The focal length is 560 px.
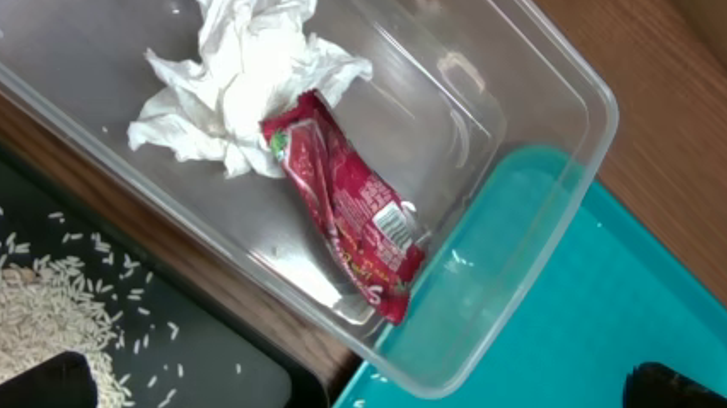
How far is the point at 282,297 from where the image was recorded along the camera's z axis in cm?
30.5

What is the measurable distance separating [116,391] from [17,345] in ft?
0.176

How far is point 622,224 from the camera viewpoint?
0.409 m

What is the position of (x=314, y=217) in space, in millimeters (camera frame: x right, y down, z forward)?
(-26, 7, 295)

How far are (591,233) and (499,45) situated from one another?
17.5 centimetres

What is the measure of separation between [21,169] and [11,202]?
0.056ft

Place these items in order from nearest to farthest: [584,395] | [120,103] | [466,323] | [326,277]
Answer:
[466,323] < [120,103] < [326,277] < [584,395]

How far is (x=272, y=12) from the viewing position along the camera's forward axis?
28.2 centimetres

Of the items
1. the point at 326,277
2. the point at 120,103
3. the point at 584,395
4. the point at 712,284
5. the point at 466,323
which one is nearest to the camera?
the point at 466,323

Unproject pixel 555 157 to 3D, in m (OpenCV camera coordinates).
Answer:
(0.131, -0.031, 0.376)

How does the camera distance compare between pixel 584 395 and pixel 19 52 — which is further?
pixel 584 395

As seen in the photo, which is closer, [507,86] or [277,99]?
[277,99]

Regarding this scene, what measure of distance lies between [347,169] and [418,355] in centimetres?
11.0

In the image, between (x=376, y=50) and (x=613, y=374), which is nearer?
(x=376, y=50)

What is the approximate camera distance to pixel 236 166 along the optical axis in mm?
291

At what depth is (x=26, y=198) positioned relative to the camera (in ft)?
0.918

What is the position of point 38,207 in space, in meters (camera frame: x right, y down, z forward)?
(-0.166, 0.002, 0.282)

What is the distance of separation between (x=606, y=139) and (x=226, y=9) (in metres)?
0.206

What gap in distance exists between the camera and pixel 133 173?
26.2cm

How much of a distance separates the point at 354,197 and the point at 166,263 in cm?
10.9

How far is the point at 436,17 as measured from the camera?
335mm

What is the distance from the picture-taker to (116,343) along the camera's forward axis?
0.293 metres

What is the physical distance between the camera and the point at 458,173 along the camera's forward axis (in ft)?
1.206
